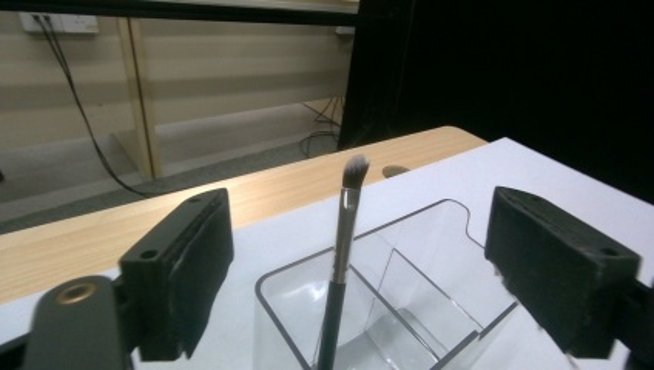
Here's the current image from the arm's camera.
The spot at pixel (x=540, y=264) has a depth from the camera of 0.08 m.
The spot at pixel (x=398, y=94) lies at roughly 1.47 m from the camera.
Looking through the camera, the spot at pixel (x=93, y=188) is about 1.32 m away.
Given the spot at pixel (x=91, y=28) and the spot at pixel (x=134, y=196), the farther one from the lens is the spot at pixel (x=134, y=196).
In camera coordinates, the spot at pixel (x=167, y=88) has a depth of 1.25 m.
